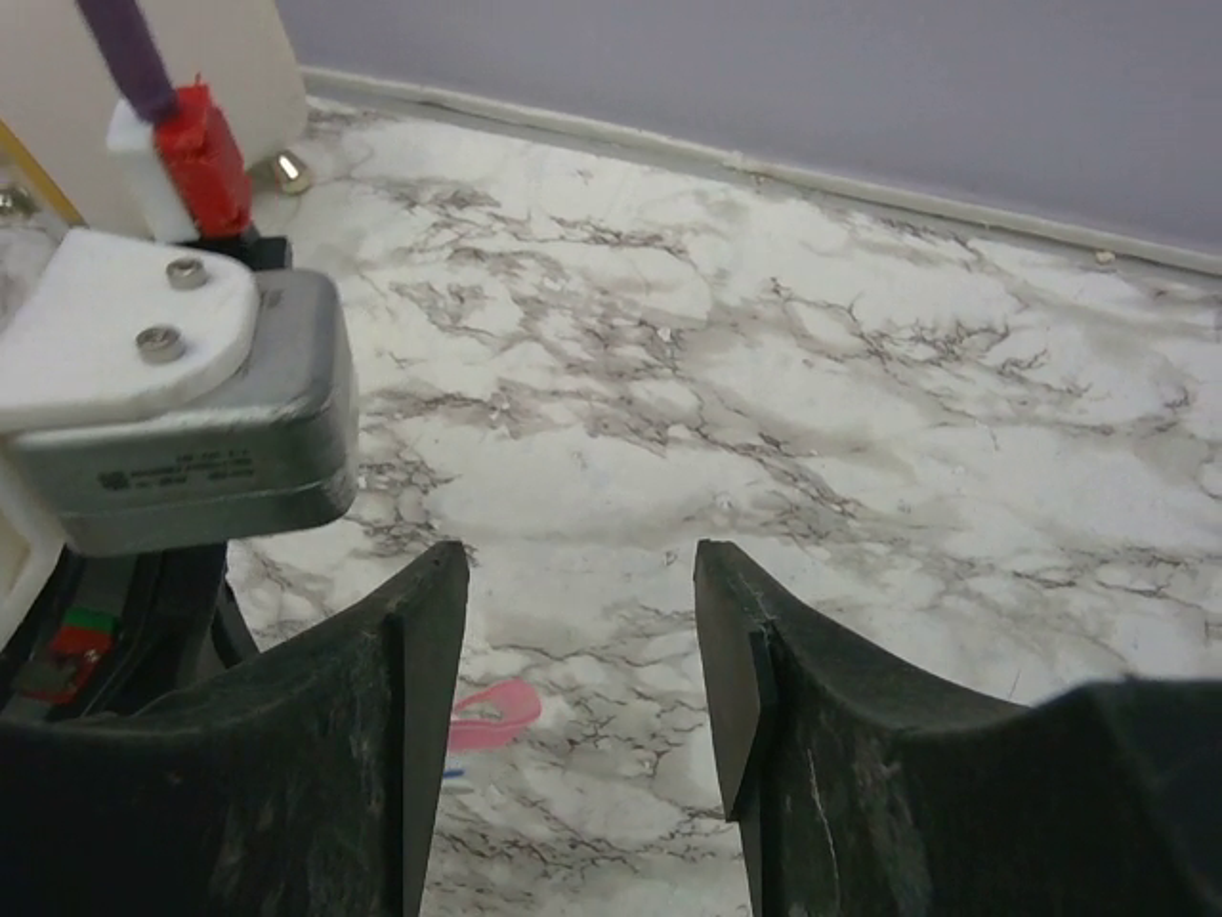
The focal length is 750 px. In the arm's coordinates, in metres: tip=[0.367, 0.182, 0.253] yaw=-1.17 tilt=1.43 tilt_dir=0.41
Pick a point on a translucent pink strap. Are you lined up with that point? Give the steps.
Translucent pink strap: at (516, 698)
Where the gripper would land if it went straight down: (632, 767)
Error right in the image ~ -0.056 m
Error up in the image ~ 0.034 m
Image right, in the arm's axes = (cos(yaw), sin(yaw)) = (cos(-1.17), sin(-1.17)) = (0.390, -0.921)
Image up, in the arm's axes = (-sin(yaw), cos(yaw)) = (0.921, 0.390)
Move = error right * image right + error up * image up = -0.056 * (0.390, -0.921) + 0.034 * (0.921, 0.390) = (0.009, 0.065) m
Target = tip + move = (0.367, 0.182) + (0.009, 0.065) = (0.376, 0.247) m
Distance to move = sqrt(0.009**2 + 0.065**2) = 0.066 m
Lined up (within 0.02 m)? 0.066 >= 0.02, so no
